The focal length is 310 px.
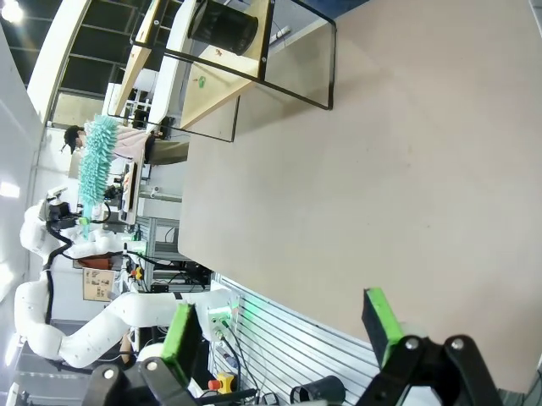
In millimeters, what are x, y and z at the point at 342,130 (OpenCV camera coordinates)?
(123, -136, 507)

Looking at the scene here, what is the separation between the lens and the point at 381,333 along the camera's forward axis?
0.346ft

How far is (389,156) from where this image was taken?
41.8cm

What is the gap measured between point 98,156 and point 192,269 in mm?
2001

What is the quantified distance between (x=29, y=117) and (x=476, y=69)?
5272 mm

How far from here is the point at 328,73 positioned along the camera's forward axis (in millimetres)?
546

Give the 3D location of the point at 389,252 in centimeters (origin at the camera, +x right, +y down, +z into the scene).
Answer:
(16.7, 6.1, 40.4)

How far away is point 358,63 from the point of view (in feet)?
1.583

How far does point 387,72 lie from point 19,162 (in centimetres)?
511.8

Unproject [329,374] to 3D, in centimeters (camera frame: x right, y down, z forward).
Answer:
(13.6, 39.1, 64.1)

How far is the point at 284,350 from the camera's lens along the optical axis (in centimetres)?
78.6

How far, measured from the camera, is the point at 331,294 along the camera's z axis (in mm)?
486

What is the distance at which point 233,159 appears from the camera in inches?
33.15

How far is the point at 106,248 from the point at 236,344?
5.544 ft

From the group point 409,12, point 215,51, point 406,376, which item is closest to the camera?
point 406,376

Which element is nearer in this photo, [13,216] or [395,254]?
[395,254]

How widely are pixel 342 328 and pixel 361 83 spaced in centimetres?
41.0

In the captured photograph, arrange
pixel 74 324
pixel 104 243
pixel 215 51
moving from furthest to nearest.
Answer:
pixel 74 324 → pixel 104 243 → pixel 215 51

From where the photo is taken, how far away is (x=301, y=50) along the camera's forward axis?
0.627m

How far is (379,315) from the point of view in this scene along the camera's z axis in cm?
11.0

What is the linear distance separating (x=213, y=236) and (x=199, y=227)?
0.412 feet

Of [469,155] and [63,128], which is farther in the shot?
[63,128]

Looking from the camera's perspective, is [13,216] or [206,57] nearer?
[206,57]
